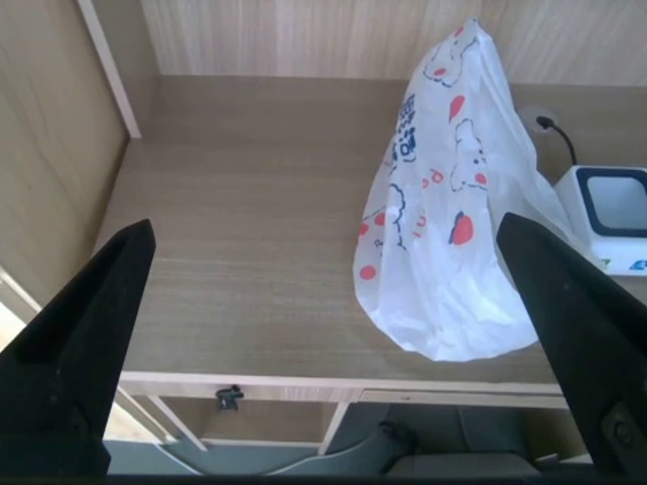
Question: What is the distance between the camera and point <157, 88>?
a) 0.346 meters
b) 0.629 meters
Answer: b

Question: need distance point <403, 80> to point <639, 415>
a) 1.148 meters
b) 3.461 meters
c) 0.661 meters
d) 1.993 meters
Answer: c

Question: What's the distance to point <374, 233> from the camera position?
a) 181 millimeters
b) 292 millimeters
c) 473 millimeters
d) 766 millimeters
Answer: c

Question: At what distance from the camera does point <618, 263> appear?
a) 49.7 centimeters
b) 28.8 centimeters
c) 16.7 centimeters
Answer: a

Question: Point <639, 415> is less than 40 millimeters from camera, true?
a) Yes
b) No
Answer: b

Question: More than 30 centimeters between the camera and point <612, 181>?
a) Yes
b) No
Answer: a

